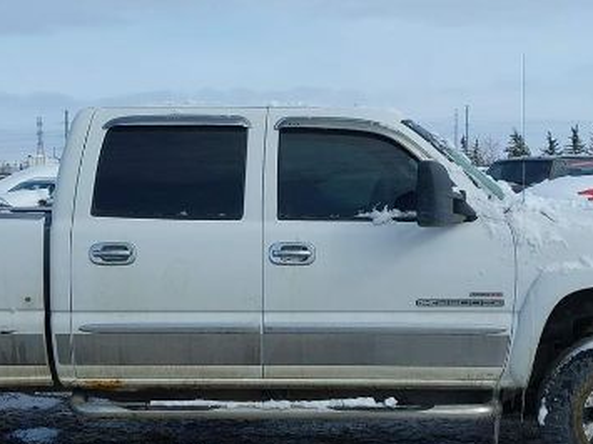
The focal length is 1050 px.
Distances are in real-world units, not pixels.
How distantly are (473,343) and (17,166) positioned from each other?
7479cm

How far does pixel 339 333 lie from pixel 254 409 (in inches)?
23.3

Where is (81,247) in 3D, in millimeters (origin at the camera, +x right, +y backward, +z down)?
(-1110, -5337, 134)

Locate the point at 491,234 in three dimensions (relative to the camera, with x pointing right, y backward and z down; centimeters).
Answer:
(100, -547, 7)

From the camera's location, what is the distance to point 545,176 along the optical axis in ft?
65.8

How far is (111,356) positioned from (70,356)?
21 centimetres

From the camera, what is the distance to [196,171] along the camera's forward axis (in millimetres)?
5525

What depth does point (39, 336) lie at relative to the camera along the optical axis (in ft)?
17.6

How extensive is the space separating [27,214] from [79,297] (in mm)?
644

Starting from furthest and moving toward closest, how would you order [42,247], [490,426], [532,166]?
1. [532,166]
2. [490,426]
3. [42,247]

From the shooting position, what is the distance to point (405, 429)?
22.7 ft

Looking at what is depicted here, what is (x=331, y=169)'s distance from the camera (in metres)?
5.56

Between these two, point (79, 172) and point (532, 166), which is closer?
point (79, 172)

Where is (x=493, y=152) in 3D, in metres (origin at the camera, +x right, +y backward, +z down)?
(14.12, -77.21, -4.95)

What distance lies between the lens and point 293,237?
538cm

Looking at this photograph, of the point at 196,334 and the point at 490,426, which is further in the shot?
the point at 490,426

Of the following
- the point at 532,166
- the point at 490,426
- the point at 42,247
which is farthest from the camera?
the point at 532,166

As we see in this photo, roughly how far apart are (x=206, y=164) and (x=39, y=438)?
7.47 feet

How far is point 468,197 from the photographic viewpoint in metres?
5.49

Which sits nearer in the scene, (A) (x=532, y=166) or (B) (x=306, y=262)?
(B) (x=306, y=262)

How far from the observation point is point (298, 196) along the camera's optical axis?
549cm

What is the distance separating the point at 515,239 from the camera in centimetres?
546

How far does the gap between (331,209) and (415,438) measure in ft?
6.31
